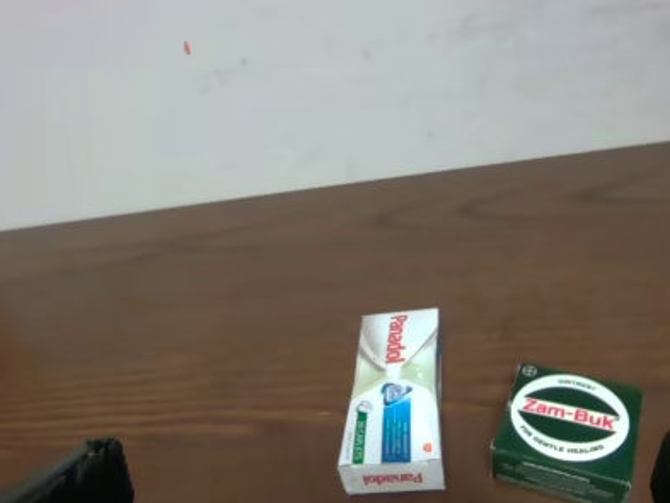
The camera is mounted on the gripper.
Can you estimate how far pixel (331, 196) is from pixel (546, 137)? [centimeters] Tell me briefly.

About 23.7 centimeters apart.

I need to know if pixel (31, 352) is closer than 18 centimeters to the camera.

Nope

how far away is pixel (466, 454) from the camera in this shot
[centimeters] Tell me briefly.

28.4 centimeters or so.

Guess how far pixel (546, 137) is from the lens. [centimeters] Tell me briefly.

Close to 57.5 centimeters.

